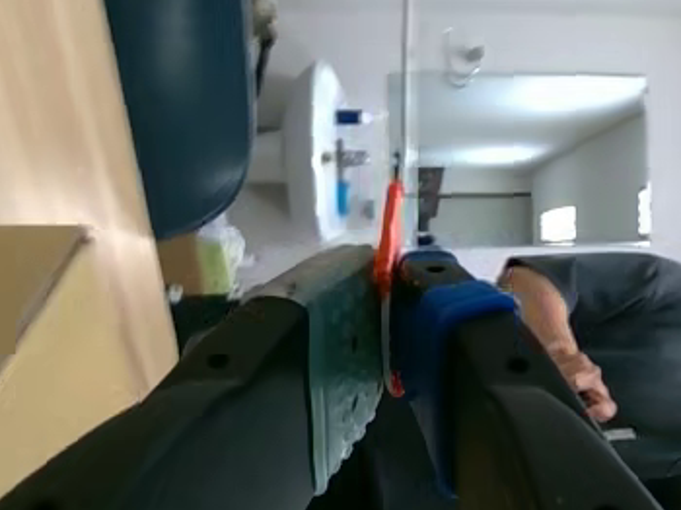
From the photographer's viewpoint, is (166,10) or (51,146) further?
(166,10)

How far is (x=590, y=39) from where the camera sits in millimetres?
2595

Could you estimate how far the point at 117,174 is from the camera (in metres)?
0.542

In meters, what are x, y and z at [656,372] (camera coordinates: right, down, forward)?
(0.449, 0.169, 1.030)

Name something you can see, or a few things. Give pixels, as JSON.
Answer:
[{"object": "handle", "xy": [390, 232]}]

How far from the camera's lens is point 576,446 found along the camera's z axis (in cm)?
7.1

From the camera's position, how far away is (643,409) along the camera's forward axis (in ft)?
3.369

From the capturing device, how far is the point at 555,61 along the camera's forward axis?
8.574ft

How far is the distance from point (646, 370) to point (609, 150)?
6.484 feet

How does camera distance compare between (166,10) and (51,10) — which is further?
(166,10)

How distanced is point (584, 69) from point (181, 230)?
228.7 centimetres

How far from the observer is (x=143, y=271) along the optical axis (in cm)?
59.5

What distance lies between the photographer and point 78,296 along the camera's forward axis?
20.6cm

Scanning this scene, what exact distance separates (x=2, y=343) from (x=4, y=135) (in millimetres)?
247

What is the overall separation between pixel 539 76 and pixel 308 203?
0.944 meters

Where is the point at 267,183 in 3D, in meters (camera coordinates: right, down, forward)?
(-0.228, -0.230, 2.543)

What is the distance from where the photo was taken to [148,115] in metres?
0.584
